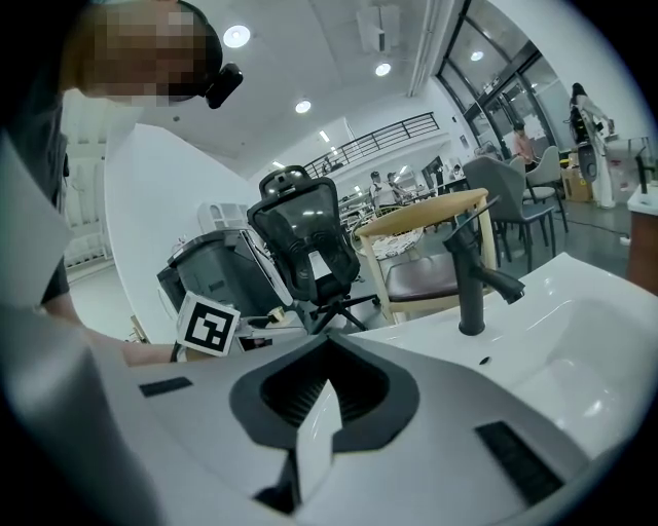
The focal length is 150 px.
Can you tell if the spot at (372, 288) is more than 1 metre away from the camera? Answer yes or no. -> Yes.
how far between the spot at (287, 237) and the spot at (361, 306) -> 0.89 metres.
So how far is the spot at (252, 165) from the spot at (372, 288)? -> 6.20 metres.
